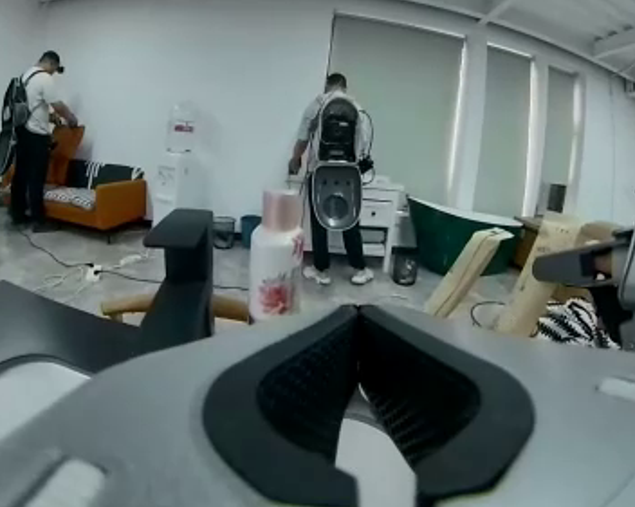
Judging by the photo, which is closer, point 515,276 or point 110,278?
point 110,278

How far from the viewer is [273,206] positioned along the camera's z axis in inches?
8.78

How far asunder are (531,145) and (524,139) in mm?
118

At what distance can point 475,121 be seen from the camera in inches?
98.47

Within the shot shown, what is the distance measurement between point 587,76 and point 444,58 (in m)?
2.30

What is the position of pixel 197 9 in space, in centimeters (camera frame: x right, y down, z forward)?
(-145.1, -253.2, 212.2)

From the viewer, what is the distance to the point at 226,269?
2.29 metres

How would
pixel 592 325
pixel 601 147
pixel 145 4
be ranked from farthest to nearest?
pixel 601 147 > pixel 145 4 > pixel 592 325

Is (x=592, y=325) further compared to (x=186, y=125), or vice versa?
(x=186, y=125)

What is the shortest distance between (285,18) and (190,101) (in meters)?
1.37

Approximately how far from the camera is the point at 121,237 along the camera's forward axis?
2.53 metres

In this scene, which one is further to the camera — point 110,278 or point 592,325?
point 110,278

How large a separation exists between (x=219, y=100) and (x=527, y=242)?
3.58 meters

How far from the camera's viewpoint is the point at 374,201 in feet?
7.46

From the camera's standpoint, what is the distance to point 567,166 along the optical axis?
2.71 metres

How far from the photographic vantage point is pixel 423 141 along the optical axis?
8.884 feet

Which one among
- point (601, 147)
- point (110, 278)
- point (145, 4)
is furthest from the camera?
point (601, 147)

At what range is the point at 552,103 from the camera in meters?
2.41

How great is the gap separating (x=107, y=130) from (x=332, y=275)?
117.81 inches

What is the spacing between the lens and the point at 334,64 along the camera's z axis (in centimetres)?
242.2

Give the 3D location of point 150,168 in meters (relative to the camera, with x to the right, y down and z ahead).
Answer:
(-1.876, -0.834, 2.732)

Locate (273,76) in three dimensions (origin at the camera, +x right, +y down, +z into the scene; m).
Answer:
(-0.513, -1.787, 2.414)

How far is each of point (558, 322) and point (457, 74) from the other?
114.70 inches
